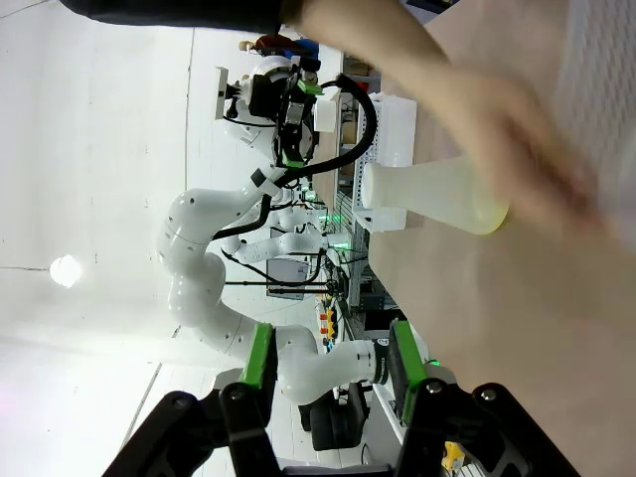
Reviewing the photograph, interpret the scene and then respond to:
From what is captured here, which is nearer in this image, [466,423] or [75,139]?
[466,423]

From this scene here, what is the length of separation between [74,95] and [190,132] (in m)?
1.586

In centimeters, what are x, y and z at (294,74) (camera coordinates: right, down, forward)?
(-3.2, -21.7, 42.3)

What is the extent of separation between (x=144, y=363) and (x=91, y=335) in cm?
79.7

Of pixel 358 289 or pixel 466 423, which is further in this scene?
pixel 358 289

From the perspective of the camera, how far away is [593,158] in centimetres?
24.9

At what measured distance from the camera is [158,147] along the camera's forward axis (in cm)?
368.9

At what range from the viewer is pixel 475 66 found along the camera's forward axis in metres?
0.439

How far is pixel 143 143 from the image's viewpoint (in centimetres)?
363.8

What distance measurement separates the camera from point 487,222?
1.366 feet

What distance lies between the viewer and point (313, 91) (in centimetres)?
37.9

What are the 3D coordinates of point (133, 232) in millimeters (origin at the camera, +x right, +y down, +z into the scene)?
(-2223, -142, 3900)

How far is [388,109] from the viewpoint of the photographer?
649mm

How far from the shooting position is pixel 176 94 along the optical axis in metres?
3.552

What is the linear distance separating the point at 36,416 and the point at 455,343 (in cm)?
335.4

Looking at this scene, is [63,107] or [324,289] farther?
[63,107]

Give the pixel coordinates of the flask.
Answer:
[437,194]

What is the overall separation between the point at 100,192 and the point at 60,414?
2549 mm
